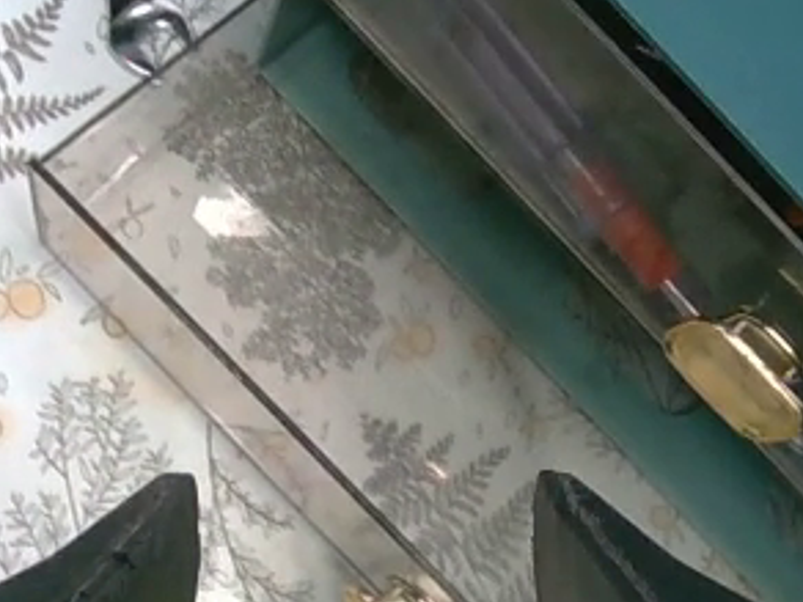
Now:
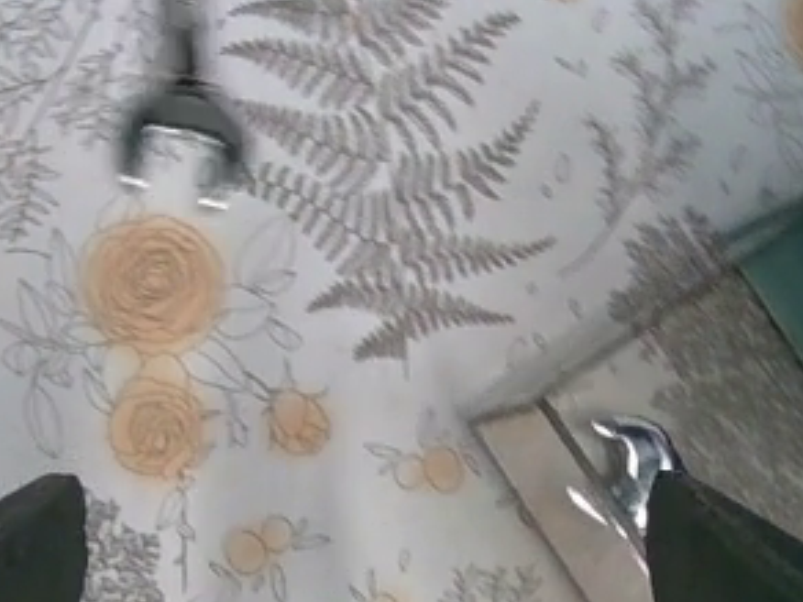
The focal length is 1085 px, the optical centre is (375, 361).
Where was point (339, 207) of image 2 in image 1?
out of view
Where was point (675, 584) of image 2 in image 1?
on the gripper
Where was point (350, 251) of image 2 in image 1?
out of view
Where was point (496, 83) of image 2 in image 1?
out of view
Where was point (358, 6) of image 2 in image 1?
out of view
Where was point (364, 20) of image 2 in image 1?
out of view
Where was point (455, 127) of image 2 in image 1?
out of view
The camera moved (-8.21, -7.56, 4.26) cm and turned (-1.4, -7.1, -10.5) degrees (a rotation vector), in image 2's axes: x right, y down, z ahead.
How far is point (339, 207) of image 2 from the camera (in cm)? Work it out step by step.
Match in image 1: out of view, so can't triangulate
Depth by eye ~ 31.9 cm
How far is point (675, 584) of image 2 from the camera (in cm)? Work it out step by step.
Match in image 1: it moves with the camera, so can't triangulate
Depth by eye ~ 13.5 cm
